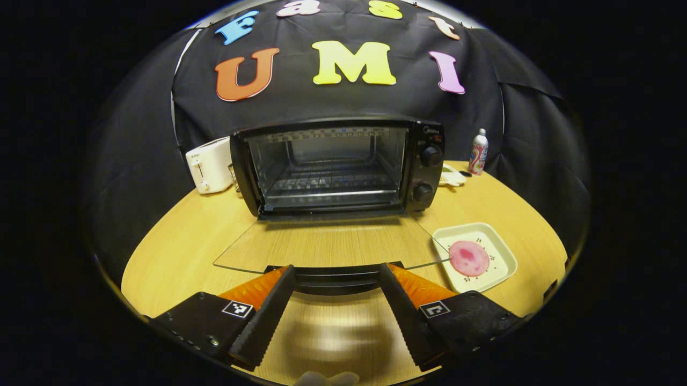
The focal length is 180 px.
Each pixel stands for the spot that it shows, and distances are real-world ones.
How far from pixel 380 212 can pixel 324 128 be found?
0.170 metres

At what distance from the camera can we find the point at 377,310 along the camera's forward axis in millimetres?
152

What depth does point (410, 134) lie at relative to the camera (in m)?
0.210

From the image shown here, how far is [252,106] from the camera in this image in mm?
509

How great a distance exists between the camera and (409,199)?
26.6cm

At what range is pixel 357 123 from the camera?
0.673 ft

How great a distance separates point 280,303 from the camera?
0.094 metres

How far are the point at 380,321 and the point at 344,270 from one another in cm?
8.9

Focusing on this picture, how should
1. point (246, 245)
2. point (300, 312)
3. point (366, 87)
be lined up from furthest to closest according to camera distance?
1. point (366, 87)
2. point (246, 245)
3. point (300, 312)

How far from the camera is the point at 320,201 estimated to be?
28.6 cm

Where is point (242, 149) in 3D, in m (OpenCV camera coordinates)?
(-0.149, -0.080, 0.218)

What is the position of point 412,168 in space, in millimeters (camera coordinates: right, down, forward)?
(106, -48, 238)

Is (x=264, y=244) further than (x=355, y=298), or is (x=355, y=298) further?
(x=264, y=244)

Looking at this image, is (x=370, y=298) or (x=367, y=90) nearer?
(x=370, y=298)

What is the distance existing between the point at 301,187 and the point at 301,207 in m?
0.059

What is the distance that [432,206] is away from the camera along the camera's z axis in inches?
12.34

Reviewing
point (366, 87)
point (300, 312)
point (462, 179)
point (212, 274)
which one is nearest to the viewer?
point (300, 312)

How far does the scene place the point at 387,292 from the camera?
0.115 meters

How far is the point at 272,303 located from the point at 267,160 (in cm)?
28.2

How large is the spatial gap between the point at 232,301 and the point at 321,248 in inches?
7.09

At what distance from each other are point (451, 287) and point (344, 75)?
2.430ft

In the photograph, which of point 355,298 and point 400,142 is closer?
point 355,298

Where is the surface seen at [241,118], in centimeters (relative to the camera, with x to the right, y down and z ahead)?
(-39.3, -35.2, 52.5)
